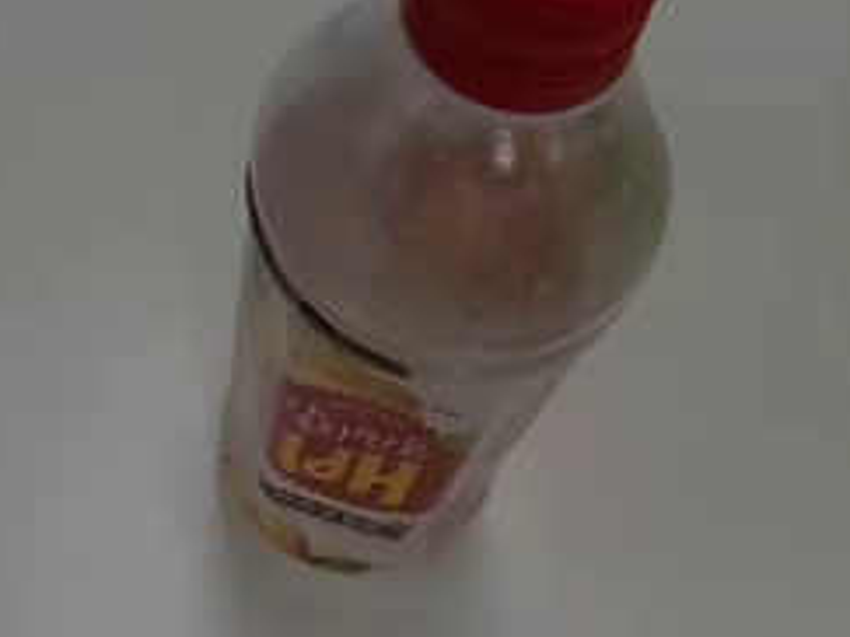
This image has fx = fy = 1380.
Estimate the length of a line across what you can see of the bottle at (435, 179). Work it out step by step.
Physical span ≈ 6.4 cm
Endpoints: (280, 67), (618, 310)
Span in the image = sqrt((618 - 280)^2 + (310 - 67)^2) = 416 px
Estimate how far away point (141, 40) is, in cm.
39.5
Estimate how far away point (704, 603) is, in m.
0.350
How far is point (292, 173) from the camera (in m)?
0.205
